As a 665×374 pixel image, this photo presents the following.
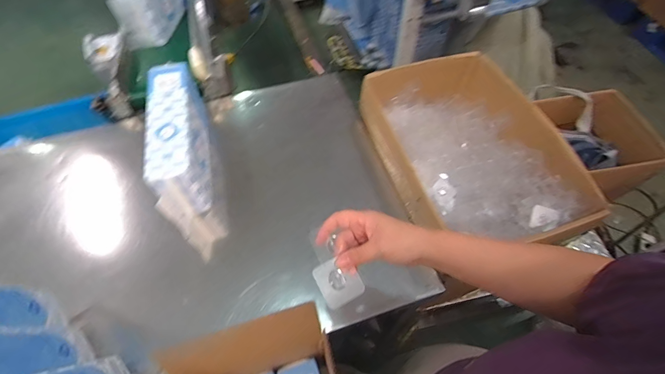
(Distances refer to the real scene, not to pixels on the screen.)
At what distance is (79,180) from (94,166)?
49 mm

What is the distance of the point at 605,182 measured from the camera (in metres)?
0.90

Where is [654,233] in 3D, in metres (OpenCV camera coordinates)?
(1.432, 0.204, 1.552)

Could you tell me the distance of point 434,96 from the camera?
3.440 ft

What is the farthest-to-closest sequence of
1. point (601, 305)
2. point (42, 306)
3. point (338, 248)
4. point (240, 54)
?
point (240, 54), point (42, 306), point (338, 248), point (601, 305)

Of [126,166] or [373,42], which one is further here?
[373,42]

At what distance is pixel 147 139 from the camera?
0.75 meters

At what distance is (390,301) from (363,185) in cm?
30.4

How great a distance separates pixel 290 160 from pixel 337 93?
26.4cm

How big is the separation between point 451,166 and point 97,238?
0.90 meters

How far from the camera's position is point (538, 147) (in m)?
0.88

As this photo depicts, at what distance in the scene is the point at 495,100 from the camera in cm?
99.3

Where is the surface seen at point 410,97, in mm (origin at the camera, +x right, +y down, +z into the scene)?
(237, -272, 1064)

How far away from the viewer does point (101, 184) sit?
2.892ft

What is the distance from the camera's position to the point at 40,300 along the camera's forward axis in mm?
624

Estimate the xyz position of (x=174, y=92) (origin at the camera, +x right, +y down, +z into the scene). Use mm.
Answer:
(-375, -224, 830)

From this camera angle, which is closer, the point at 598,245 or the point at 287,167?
the point at 287,167

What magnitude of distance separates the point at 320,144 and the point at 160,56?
694 millimetres

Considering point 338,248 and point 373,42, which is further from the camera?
point 373,42

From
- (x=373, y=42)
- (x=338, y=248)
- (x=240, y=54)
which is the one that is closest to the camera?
(x=338, y=248)

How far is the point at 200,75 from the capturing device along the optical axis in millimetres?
1001

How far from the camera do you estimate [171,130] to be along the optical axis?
766 millimetres

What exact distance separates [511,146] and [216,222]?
831 millimetres
